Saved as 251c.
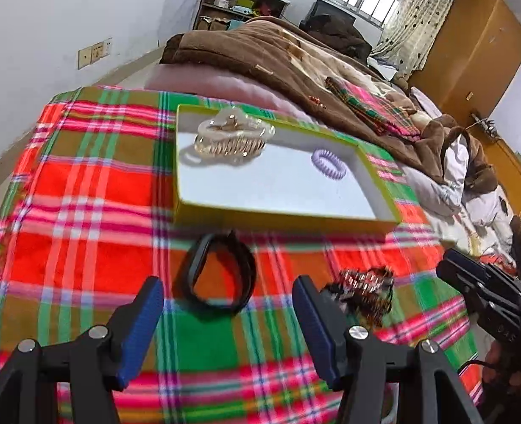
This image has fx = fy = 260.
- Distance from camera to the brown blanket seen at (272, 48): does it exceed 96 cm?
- No
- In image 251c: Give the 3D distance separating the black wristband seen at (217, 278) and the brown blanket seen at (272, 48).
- 70.2 cm
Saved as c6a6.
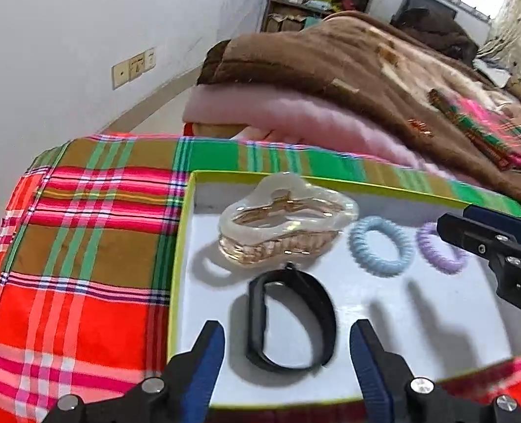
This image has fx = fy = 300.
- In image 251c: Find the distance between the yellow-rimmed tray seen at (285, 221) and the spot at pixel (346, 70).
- 113.1 cm
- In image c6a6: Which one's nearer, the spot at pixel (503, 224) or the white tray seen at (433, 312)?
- The spot at pixel (503, 224)
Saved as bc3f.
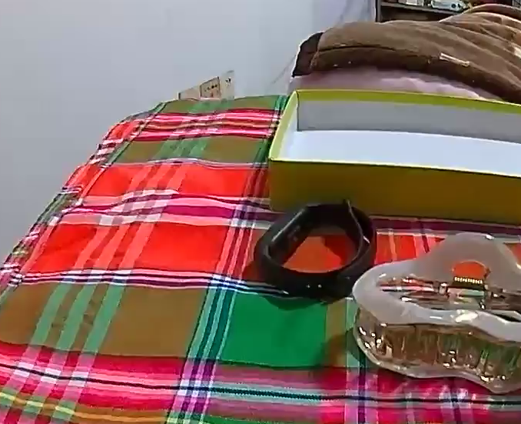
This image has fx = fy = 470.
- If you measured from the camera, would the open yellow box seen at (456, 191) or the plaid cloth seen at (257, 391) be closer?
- The plaid cloth
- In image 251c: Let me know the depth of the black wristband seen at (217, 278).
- 19.8 cm
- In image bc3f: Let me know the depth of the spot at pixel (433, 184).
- 25.3 cm
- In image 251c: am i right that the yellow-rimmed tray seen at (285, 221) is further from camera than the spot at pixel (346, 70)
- No
